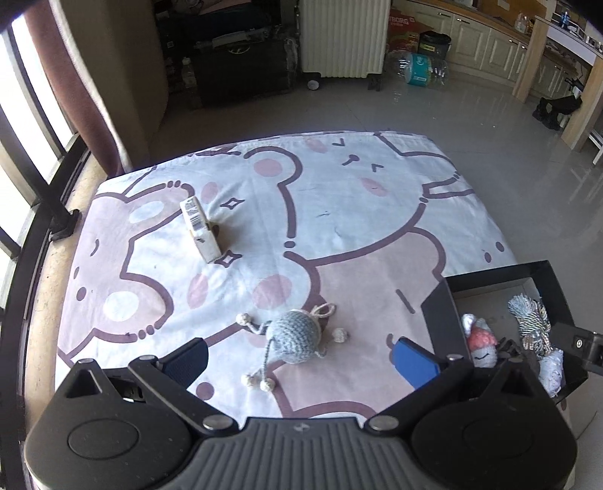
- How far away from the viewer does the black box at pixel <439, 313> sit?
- I'd say 271 mm.
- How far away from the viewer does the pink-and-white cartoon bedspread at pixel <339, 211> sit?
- I'd say 390 mm.
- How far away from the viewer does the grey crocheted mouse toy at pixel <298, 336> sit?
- I'd say 250 mm.
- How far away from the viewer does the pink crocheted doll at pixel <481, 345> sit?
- I'd say 235 mm.
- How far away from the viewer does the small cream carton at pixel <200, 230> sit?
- I'd say 310 mm.
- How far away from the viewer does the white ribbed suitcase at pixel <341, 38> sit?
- I'd say 782 mm.
